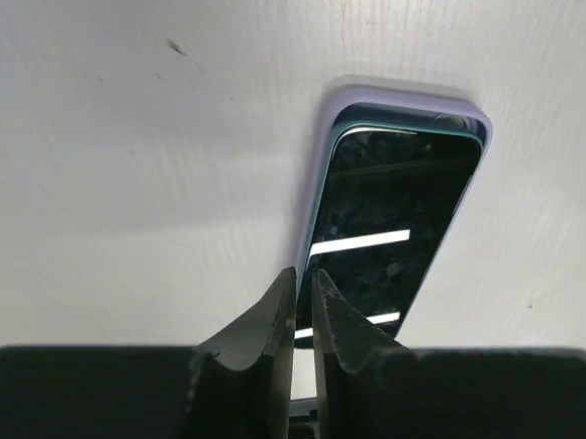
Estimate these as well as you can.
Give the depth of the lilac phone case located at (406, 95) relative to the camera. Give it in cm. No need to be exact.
Looks like 17 centimeters.

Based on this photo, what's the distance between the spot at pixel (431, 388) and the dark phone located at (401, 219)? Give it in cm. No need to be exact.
Close to 16 centimeters.

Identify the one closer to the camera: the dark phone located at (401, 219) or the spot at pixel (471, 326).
Closer: the dark phone located at (401, 219)

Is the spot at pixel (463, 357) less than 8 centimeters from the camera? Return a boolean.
true

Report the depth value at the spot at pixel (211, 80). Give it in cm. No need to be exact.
Around 16 centimeters.

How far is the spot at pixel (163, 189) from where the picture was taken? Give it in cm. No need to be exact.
Looks like 19 centimeters.

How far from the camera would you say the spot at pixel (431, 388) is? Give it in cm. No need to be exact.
About 3 centimeters from the camera.

